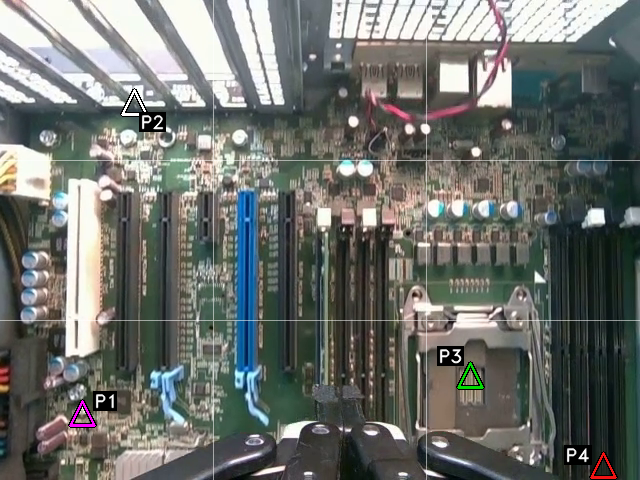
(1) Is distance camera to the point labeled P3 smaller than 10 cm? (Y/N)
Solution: N
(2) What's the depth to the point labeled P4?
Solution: approximately 20.3 cm
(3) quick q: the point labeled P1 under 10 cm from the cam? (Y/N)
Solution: N
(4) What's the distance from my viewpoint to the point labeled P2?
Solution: approximately 19.8 cm
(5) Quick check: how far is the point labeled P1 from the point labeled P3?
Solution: approximately 20.2 cm
